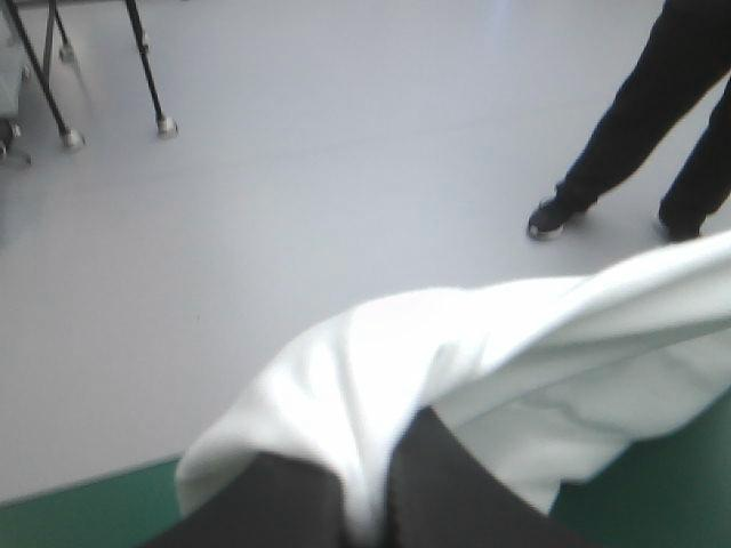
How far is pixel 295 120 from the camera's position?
2.504 meters

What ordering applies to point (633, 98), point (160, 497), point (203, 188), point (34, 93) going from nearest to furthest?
point (160, 497) → point (633, 98) → point (203, 188) → point (34, 93)

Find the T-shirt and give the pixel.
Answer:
(480,377)

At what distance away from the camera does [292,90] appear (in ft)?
8.897

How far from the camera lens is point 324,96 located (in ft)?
8.758

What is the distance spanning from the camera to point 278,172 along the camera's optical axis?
2.198 meters

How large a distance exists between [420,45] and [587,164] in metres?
1.661

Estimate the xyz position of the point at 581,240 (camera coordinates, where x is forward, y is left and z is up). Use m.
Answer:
(1.886, -0.734, 0.019)

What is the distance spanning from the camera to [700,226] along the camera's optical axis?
1.728 metres

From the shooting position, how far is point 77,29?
323.4 centimetres

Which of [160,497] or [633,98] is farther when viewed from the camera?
[633,98]

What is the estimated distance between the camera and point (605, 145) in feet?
5.362

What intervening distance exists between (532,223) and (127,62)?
2.244 m

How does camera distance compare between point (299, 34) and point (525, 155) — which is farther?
point (299, 34)

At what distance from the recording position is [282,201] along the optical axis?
6.758ft

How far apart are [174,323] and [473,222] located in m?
1.033

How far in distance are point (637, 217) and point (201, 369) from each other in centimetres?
151.9

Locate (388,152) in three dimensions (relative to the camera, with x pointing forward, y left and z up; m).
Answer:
(2.298, -0.114, 0.382)
